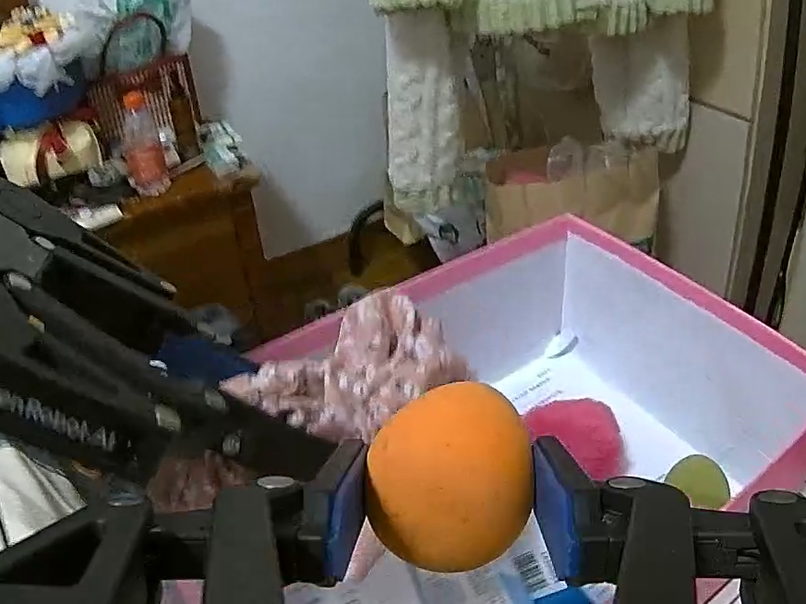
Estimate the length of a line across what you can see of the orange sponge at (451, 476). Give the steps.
Real span ≈ 4.0 cm
Opposite edges: (451, 383), (451, 574)
Span in the image = 574 − 383 = 191 px
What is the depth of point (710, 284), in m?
1.37
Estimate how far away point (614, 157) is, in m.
1.15
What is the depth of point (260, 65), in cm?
142.9
